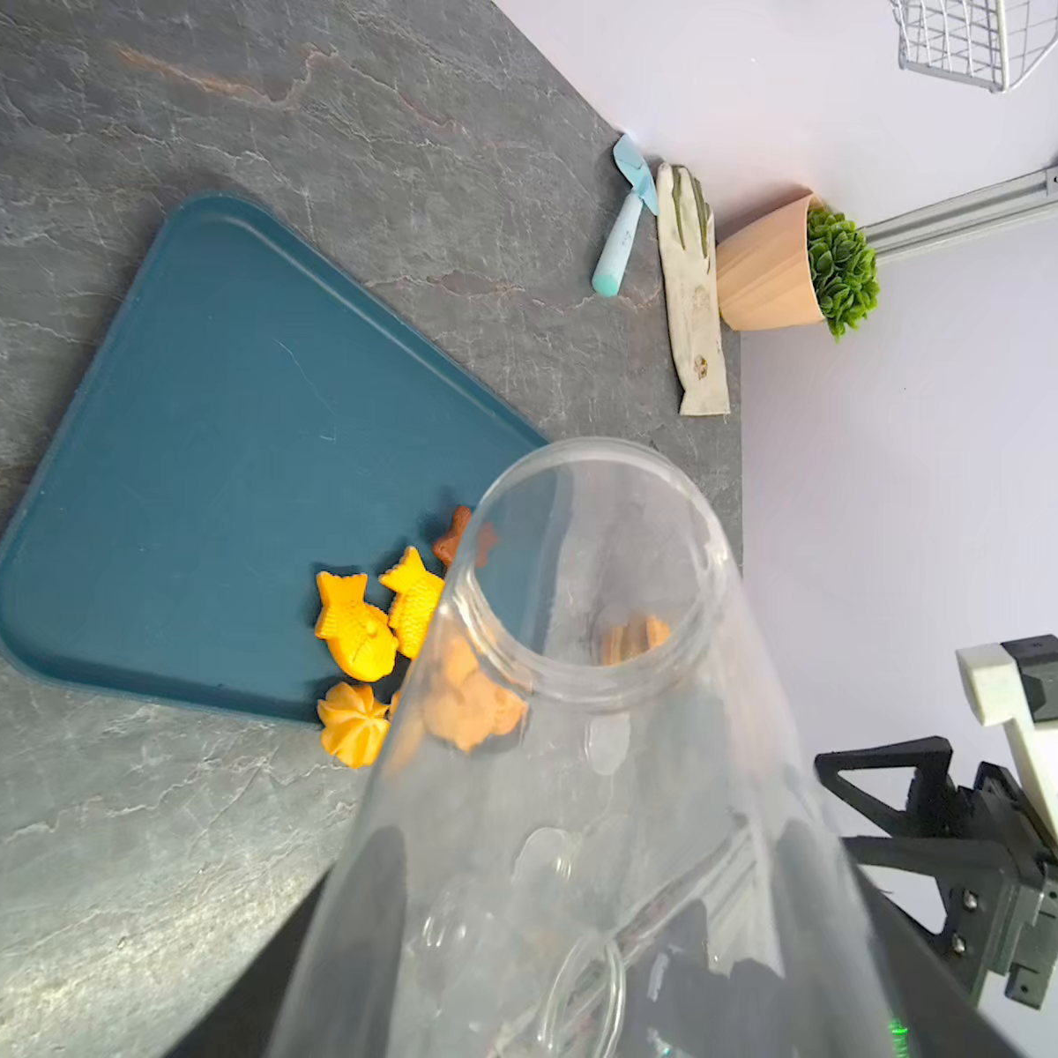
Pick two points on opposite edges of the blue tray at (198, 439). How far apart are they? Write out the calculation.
Real span ~ 22.8 cm
Edge pixels: (71, 686), (379, 301)
Span in the image = sqrt((379 - 71)**2 + (686 - 301)**2) = 493 px
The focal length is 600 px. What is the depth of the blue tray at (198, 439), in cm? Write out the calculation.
Distance from the camera = focal length * real span / span in the image = 600 * 22.8 / 493 = 27.7 cm
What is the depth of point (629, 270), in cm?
58.2
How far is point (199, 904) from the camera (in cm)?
26.9
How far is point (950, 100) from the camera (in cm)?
56.0
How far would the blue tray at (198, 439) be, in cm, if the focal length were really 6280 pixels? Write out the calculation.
Distance from the camera = focal length * real span / span in the image = 6280 * 22.8 / 493 = 290.4 cm
